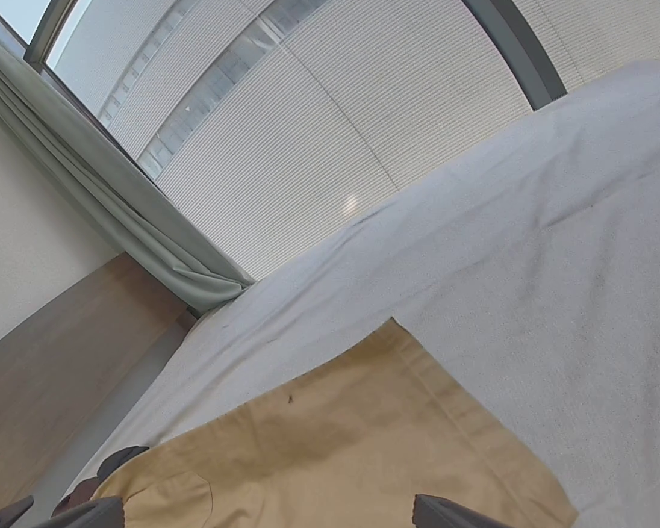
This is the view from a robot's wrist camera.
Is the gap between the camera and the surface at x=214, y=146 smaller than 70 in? yes
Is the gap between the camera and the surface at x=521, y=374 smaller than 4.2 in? no
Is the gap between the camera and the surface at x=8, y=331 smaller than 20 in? no
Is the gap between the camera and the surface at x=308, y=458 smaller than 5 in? no
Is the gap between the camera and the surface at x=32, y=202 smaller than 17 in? no
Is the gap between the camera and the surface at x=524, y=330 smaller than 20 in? yes
